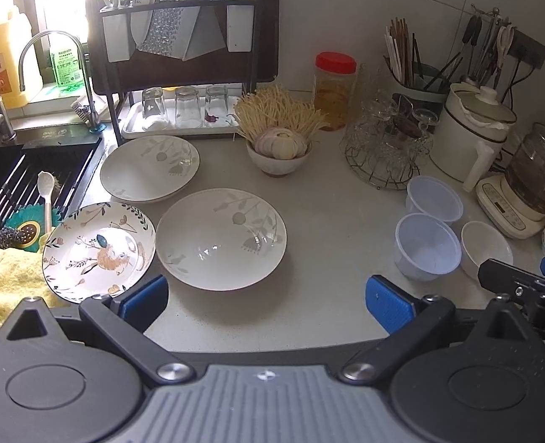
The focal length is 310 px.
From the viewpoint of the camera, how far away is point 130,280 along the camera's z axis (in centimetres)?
39.0

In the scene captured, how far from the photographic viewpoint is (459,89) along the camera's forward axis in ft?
1.97

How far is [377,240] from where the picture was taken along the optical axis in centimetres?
49.8

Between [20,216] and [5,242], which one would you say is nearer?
[5,242]

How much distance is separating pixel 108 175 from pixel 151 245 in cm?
17.9

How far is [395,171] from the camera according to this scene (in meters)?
0.57

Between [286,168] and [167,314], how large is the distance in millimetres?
303

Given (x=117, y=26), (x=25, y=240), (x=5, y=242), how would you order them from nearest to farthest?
(x=117, y=26), (x=5, y=242), (x=25, y=240)

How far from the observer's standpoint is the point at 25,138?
603mm

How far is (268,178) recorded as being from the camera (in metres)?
0.57

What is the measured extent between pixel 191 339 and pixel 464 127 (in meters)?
0.63

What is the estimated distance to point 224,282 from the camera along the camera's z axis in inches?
15.98

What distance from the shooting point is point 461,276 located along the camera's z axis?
457 mm

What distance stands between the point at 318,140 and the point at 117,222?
0.45m

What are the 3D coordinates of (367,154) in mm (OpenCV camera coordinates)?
(180, -125, 568)

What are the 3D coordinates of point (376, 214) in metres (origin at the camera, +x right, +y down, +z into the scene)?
(0.184, -0.012, 0.536)

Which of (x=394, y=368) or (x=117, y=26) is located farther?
(x=117, y=26)

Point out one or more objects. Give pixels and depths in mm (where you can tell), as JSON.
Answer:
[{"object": "white ceramic bowl", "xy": [485, 248], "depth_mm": 484}, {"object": "smaller floral plate", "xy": [98, 250], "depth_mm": 417}, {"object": "wire glass stand", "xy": [386, 151]}, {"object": "kettle", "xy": [538, 176]}, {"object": "white pot", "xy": [470, 134], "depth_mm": 544}]
